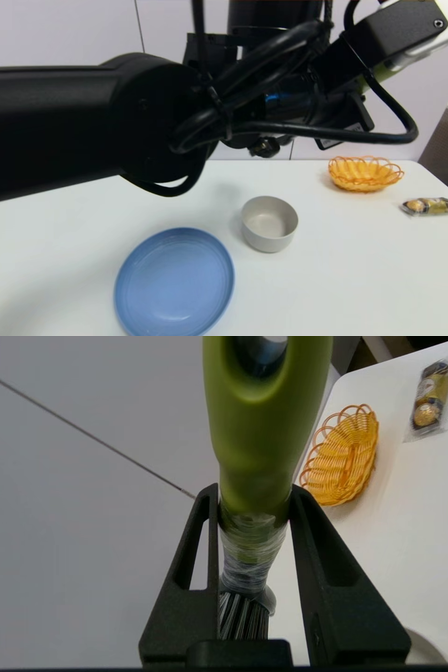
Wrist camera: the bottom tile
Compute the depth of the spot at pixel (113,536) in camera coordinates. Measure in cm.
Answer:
41.8
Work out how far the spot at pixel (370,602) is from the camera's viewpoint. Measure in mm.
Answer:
72
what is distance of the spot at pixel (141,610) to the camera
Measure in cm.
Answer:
44.2
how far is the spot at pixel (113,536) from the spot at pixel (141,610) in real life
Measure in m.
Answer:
0.119
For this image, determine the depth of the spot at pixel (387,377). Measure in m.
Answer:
0.555
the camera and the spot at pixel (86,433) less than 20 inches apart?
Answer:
yes
